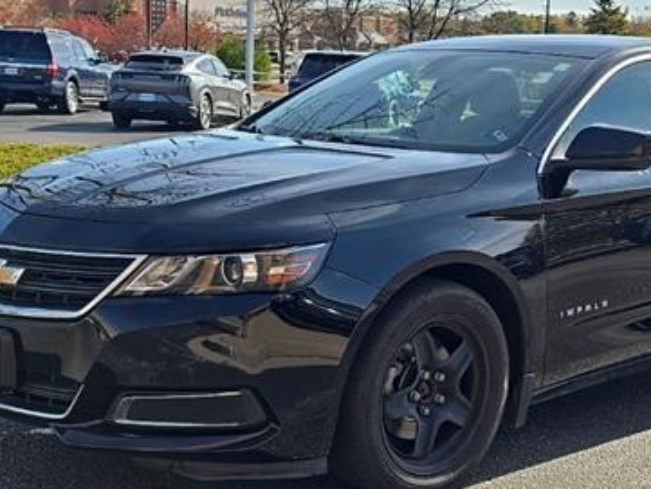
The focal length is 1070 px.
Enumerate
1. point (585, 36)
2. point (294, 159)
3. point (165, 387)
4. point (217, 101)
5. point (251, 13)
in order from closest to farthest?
point (165, 387) → point (294, 159) → point (585, 36) → point (217, 101) → point (251, 13)

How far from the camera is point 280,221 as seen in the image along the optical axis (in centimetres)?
329

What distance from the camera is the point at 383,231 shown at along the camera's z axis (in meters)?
3.40

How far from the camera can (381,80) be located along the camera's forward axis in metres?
4.72

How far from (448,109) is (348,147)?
0.47m

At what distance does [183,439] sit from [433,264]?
96cm

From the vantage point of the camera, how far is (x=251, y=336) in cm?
318

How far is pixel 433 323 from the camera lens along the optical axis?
3540 millimetres

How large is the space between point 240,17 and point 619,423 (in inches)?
3045

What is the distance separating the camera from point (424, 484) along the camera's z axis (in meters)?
3.62

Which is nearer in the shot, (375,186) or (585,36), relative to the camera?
(375,186)

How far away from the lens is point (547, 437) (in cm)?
434

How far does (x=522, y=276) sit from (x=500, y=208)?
26cm

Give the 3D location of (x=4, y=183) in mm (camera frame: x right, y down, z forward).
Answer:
(-1150, -220, 3987)

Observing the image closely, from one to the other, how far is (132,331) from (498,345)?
4.20 ft

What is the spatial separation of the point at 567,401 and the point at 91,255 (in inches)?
97.6

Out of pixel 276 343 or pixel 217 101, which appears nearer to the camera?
pixel 276 343

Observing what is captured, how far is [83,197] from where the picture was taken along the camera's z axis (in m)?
3.54

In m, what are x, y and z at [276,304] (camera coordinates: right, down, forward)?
(-0.14, 0.18, 3.21)

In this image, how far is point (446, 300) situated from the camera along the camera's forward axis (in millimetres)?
3526

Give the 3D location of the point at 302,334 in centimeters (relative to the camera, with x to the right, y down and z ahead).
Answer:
(-7, 27, 323)

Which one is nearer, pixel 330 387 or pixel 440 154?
pixel 330 387

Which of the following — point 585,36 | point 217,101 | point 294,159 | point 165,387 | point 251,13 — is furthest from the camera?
point 251,13
